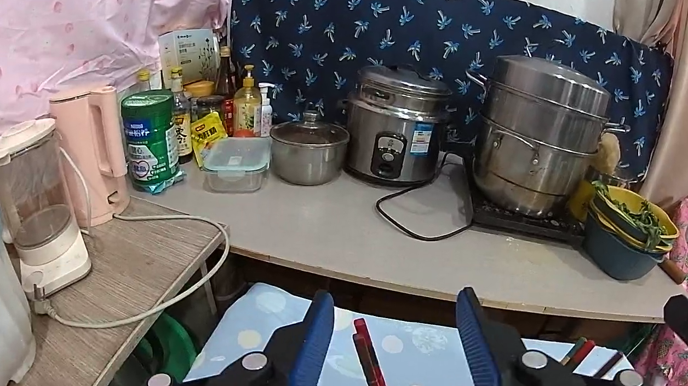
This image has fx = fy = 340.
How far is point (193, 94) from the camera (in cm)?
79.4
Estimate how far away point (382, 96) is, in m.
0.708
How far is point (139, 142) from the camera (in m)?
0.536
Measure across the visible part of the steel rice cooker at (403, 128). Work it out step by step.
Actual size ≈ 23.2 cm
Endpoints: (347, 118), (444, 136)
Size in pixels = √((444 − 347)² + (136 − 118)²) = 99 px
